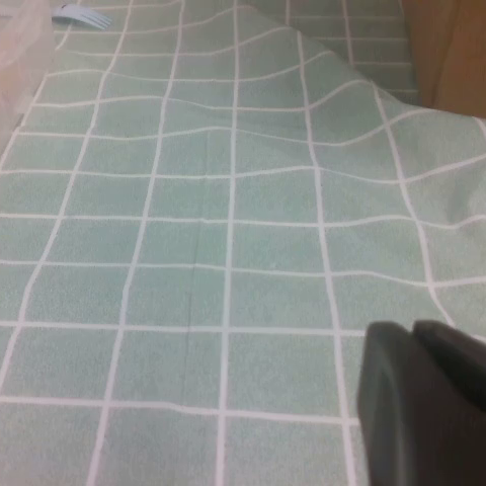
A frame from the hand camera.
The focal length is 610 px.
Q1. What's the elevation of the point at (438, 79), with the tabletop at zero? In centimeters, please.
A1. 2.5 centimetres

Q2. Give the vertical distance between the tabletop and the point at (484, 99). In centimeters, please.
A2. 2.1 centimetres

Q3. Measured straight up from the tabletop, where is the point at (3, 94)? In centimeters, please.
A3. 3.3 centimetres

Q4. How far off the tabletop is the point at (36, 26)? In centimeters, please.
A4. 4.1 centimetres

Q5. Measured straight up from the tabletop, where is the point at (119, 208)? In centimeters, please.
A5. 0.0 centimetres

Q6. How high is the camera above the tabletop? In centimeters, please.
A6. 21.6 centimetres

